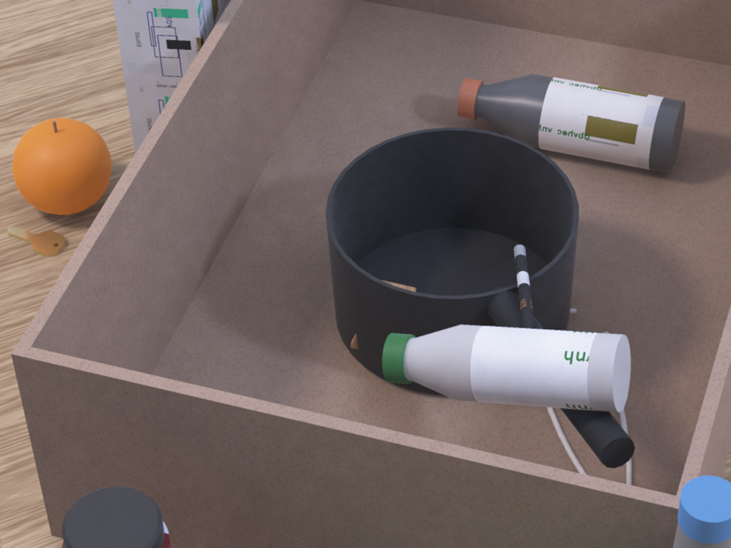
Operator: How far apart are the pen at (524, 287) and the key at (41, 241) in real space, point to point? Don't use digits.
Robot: Forty centimetres.
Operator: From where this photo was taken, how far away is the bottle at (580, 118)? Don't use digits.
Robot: One hundred fifty centimetres.
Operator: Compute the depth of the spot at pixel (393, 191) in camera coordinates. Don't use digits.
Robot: One hundred forty-four centimetres.
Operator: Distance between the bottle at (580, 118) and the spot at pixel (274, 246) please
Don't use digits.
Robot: Twenty-five centimetres.
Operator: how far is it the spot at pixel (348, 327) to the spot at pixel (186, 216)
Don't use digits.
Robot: Fourteen centimetres.
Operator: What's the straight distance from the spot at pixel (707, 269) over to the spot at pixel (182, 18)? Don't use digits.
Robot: Forty-one centimetres.
